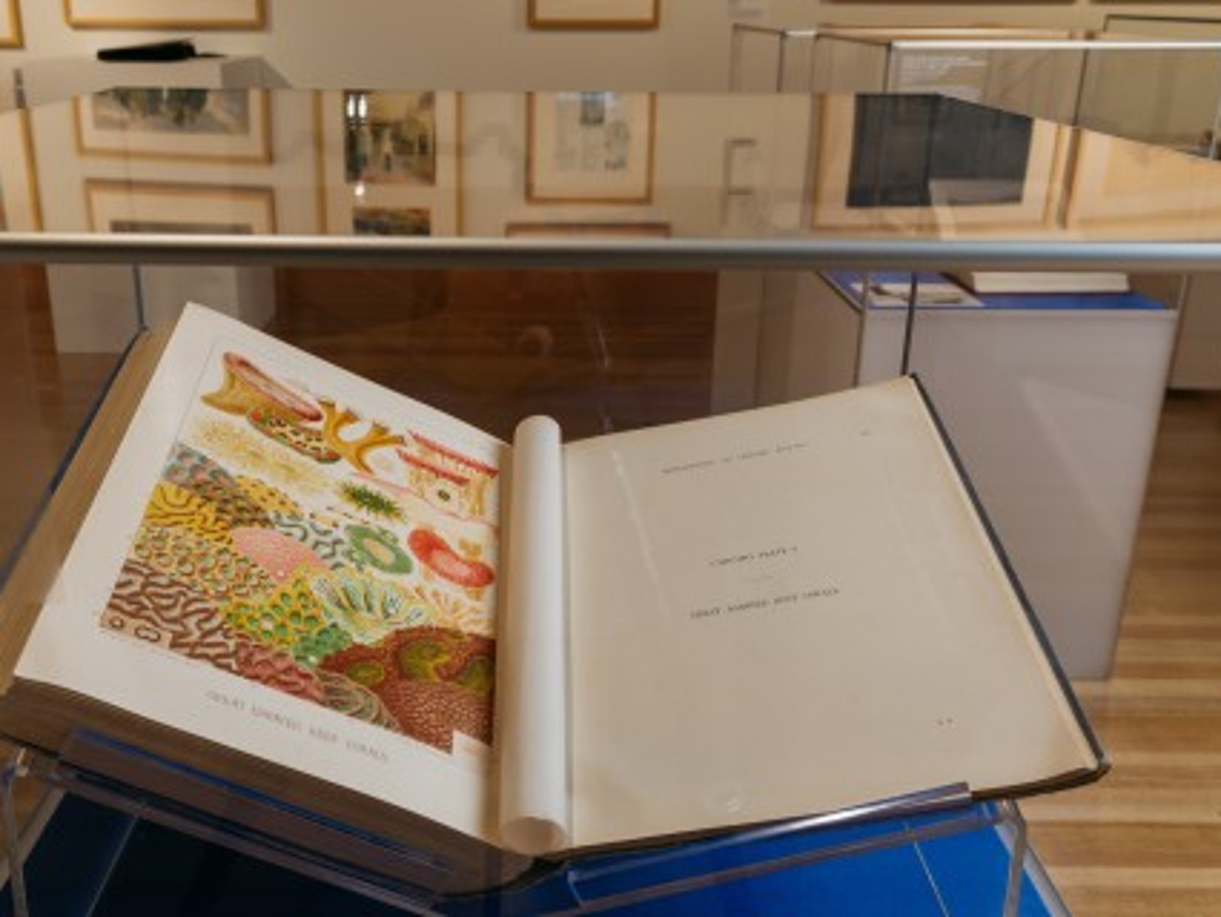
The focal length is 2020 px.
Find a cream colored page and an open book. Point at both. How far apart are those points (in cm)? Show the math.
Cream colored page: pixel (293, 577), depth ≈ 83.5 cm
Open book: pixel (517, 608), depth ≈ 85.9 cm
Offset across the image ≈ 9.4 cm
Depth offset = 85.9 - 83.5 = 2.4 cm
Distance = √(offset across the image² + depth offset²) = √(9.4² + 2.4²) = 9.7 cm
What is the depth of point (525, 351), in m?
1.176
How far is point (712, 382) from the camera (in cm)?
114.2
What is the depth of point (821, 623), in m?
0.859
